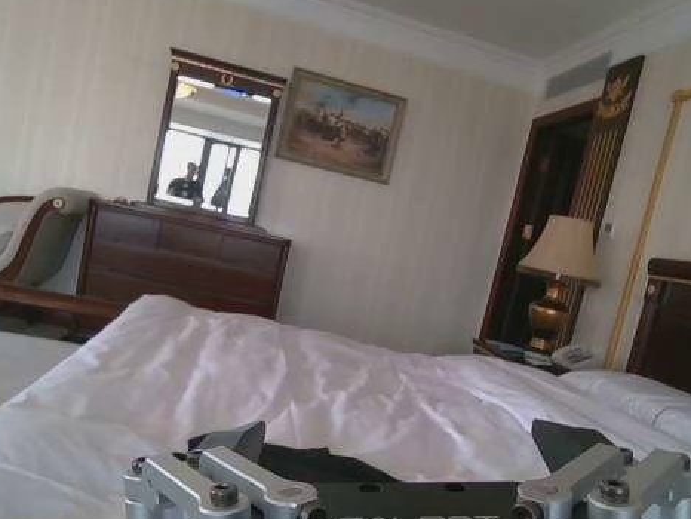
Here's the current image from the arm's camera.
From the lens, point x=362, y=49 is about 4.04 m away.
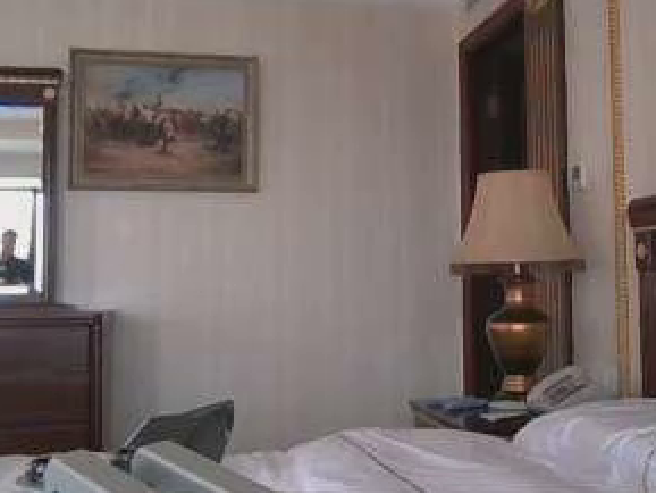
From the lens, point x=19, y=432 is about 3.34 m away.
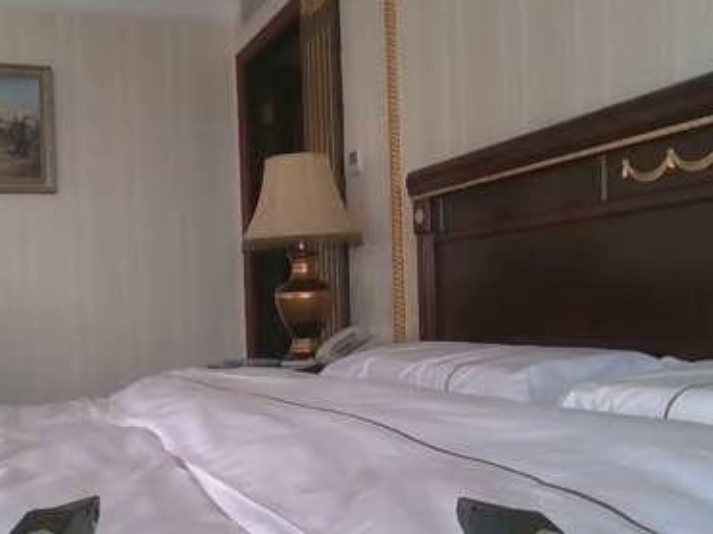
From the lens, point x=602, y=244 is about 1.74 m away.
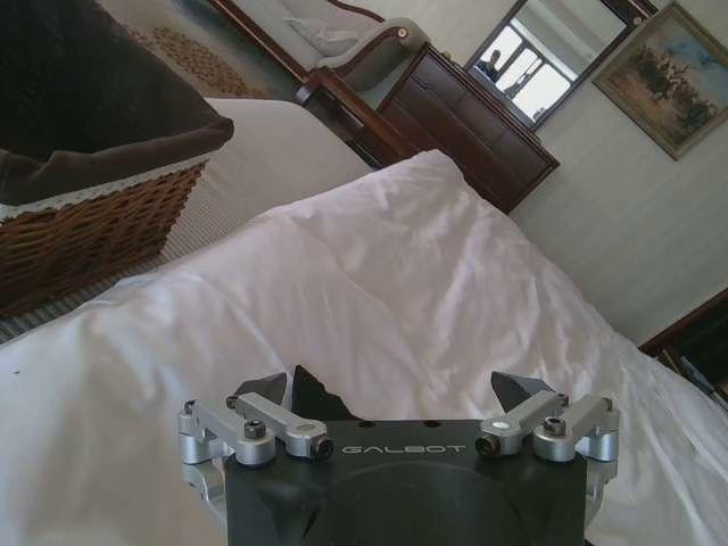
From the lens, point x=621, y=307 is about 3.49 m away.
